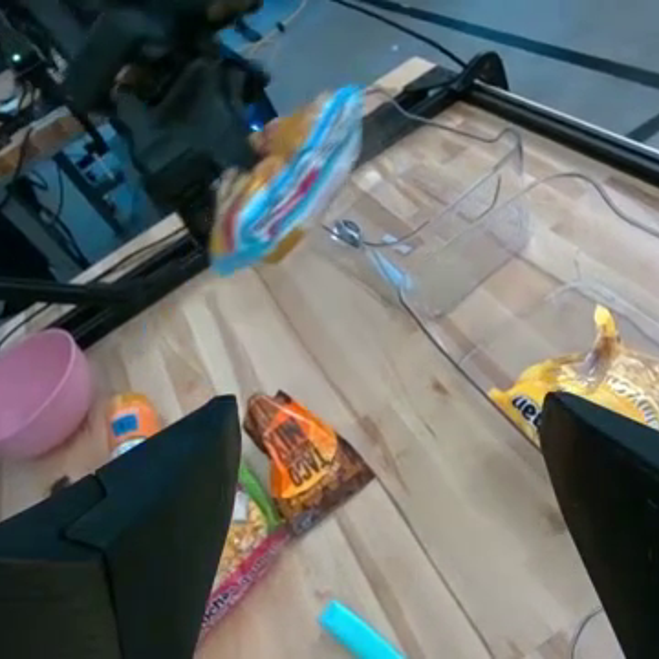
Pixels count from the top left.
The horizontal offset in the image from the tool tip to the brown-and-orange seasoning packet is 0.033 m to the left.
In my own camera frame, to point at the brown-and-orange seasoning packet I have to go down.
